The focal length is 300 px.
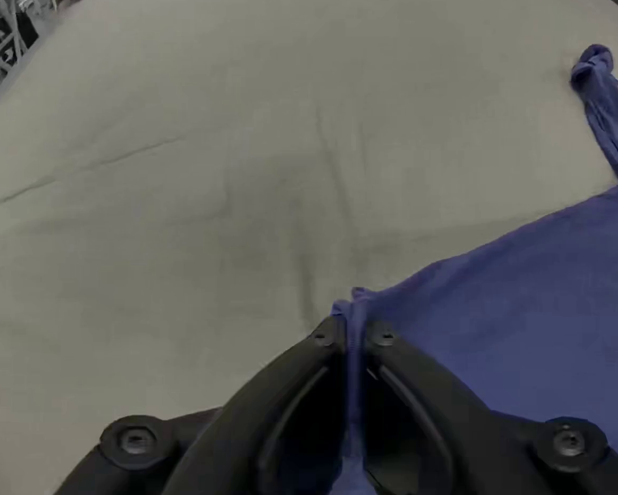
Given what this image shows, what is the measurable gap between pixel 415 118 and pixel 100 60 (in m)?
0.542

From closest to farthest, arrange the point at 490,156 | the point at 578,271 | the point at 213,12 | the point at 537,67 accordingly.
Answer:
the point at 578,271, the point at 490,156, the point at 537,67, the point at 213,12

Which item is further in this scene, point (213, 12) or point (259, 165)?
point (213, 12)

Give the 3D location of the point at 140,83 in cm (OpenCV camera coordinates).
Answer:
(-23.9, -20.7, 33.4)

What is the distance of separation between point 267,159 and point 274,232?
7.2 centimetres

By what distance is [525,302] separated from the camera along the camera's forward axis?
0.548 ft

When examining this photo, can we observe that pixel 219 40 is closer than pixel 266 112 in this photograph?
No

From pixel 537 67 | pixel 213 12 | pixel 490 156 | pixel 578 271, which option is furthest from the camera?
pixel 213 12

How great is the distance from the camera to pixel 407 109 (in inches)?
10.48

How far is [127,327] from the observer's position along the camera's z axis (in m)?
0.212

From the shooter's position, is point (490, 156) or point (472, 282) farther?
point (490, 156)

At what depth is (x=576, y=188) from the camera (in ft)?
0.690

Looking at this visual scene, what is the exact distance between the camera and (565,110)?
0.247m

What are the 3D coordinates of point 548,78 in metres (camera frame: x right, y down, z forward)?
(0.320, -0.213, 0.270)

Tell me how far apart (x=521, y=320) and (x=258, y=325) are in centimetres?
17.6

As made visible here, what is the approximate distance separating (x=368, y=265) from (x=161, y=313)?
0.521 ft

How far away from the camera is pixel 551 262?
17.1cm

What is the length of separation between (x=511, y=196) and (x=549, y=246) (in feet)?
0.206

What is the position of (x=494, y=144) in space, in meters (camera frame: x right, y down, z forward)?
(0.177, -0.093, 0.239)

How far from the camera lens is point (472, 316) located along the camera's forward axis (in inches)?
6.74

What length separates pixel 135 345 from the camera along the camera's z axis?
20.6 centimetres

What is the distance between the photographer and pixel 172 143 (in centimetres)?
28.0
